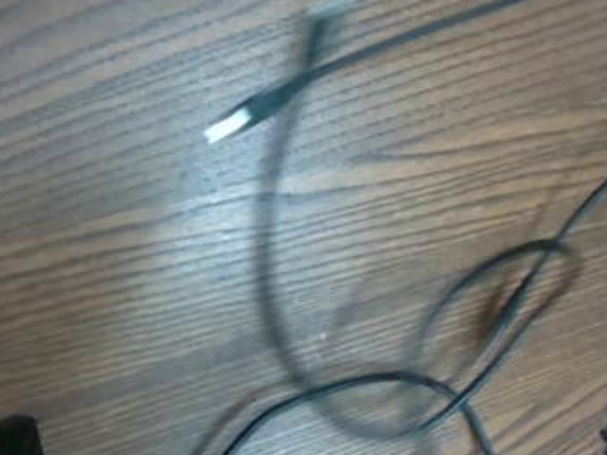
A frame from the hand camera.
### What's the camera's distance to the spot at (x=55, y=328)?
Approximately 26.7 cm.

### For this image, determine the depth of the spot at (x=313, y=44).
Roughly 29.9 cm.

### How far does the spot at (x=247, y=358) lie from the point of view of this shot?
That's 28.8 cm.

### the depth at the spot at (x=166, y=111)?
28.1 cm.

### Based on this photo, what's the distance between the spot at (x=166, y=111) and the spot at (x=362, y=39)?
Around 10.9 cm.

